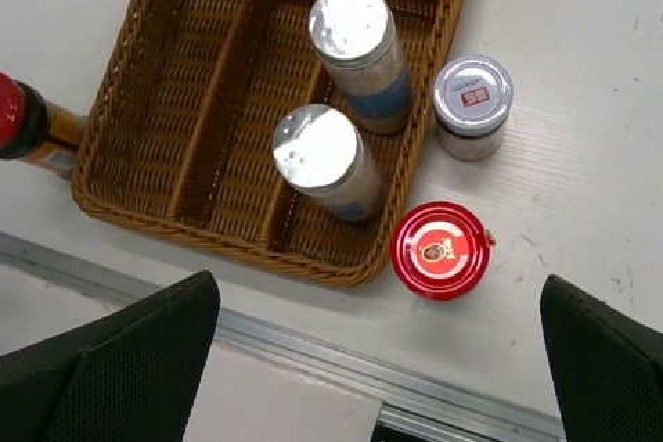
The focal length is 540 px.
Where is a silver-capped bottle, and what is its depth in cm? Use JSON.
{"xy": [352, 27], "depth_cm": 36.4}
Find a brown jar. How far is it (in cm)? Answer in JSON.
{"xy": [4, 119], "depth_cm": 40.9}
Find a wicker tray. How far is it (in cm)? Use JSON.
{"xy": [143, 179], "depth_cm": 52.6}
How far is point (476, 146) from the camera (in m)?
0.45
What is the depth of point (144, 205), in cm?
52.3
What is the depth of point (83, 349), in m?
0.09
